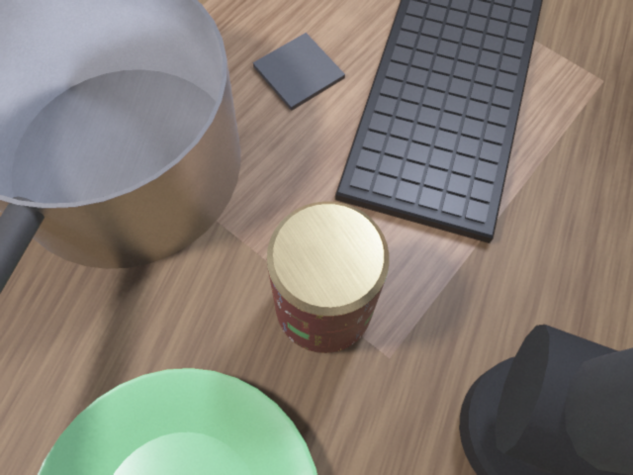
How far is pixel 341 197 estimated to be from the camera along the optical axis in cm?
47.7

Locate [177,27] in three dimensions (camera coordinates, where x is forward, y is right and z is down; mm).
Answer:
(467, -111, -167)

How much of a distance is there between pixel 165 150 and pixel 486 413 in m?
0.326

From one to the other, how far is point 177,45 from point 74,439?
314 mm

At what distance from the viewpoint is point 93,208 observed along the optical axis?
362mm

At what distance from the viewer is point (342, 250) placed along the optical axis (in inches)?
13.82

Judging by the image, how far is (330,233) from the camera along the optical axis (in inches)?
14.00

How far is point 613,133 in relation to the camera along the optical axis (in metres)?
0.517

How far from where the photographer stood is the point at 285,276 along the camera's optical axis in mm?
344

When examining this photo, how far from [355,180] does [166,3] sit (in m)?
0.199

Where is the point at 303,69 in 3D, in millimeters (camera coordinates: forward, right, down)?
(532, -12, -152)

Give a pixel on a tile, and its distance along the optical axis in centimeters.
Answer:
[299, 71], 53.1 centimeters

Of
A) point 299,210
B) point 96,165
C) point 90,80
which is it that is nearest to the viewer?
point 299,210

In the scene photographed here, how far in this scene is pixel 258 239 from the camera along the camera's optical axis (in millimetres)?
473

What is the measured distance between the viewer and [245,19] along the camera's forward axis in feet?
1.846

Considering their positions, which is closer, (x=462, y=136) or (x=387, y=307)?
(x=387, y=307)

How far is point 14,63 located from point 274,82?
21.1cm

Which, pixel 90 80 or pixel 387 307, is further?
pixel 90 80
